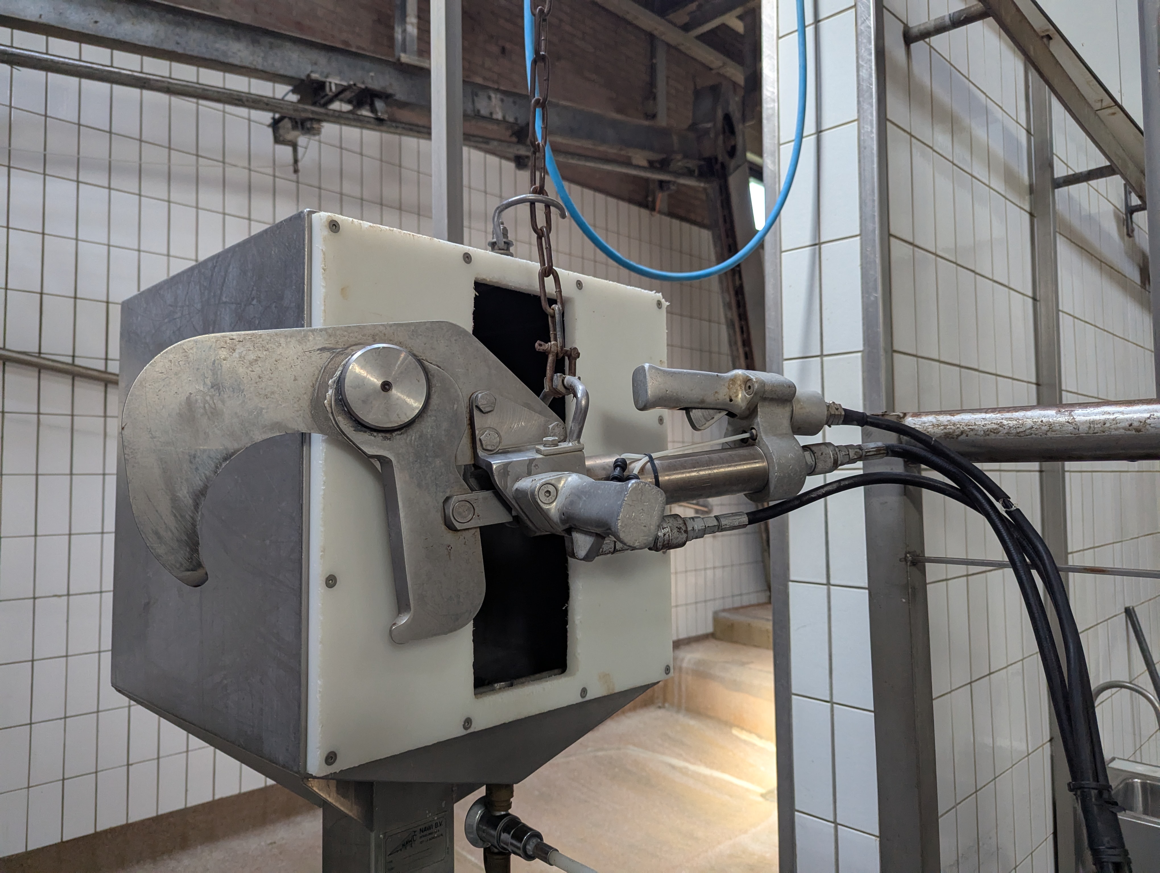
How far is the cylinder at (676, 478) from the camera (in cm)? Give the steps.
Endpoints: (590, 477), (768, 464)
Actual size ≈ 18.6 cm
Size in the image = √((768 - 590)² + (477 - 464)²) = 178 px
Focal length ≈ 810 px
Depth = focal length · actual size / size in the image = 810 · 18.6 / 178 = 84.6 cm
